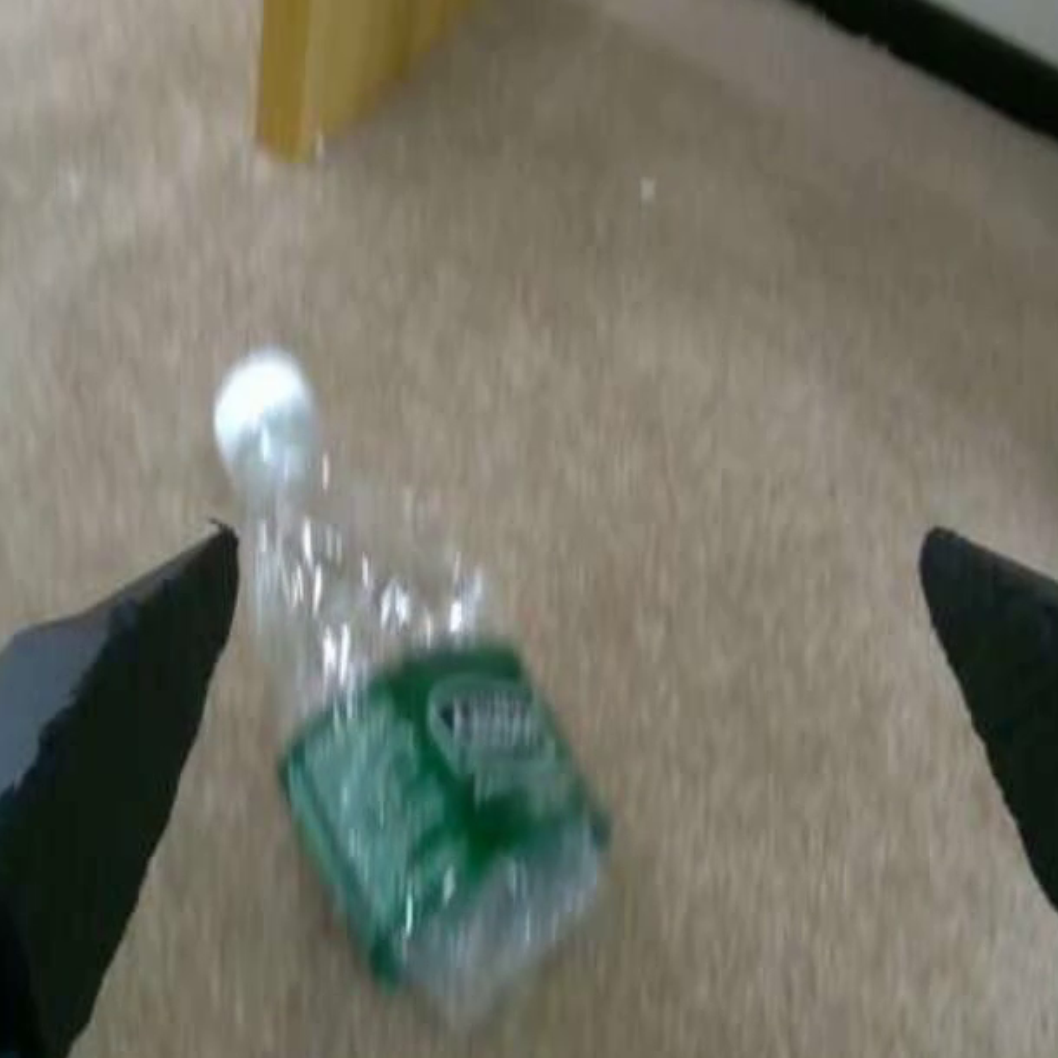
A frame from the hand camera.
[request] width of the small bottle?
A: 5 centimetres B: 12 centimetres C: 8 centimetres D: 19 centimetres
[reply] C
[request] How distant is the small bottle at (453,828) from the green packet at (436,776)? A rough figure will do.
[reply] 1 centimetre
